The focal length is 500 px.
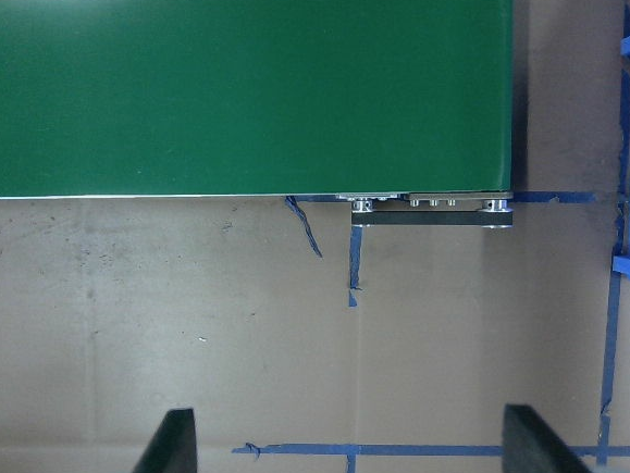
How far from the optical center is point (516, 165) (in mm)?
452

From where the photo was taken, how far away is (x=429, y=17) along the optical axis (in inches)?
14.70

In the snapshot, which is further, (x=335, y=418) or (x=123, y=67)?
(x=335, y=418)

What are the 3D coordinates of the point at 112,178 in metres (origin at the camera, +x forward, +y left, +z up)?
(0.384, 0.155, 0.044)

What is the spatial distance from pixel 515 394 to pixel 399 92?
299 mm

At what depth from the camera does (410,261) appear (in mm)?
461

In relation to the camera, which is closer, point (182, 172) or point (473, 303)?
point (182, 172)

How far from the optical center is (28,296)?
46.7 cm

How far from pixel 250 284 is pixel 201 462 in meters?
0.180

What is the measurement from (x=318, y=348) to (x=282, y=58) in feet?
0.846

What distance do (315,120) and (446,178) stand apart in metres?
0.110

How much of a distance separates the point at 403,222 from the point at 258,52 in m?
0.172

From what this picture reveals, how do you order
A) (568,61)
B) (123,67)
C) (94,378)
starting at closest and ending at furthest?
(123,67)
(568,61)
(94,378)

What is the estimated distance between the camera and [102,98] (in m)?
0.382

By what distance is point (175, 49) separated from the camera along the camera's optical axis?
37.8 centimetres

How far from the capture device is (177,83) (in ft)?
1.248

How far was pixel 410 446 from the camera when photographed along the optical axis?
0.478m

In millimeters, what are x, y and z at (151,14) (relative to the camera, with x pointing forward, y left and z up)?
(375, 122, 167)

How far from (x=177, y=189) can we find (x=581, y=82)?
0.360 m

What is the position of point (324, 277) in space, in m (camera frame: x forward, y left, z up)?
(0.464, -0.009, -0.038)

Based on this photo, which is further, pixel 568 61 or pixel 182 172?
pixel 568 61

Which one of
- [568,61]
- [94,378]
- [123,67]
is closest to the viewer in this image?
[123,67]

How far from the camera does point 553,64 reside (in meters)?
0.442
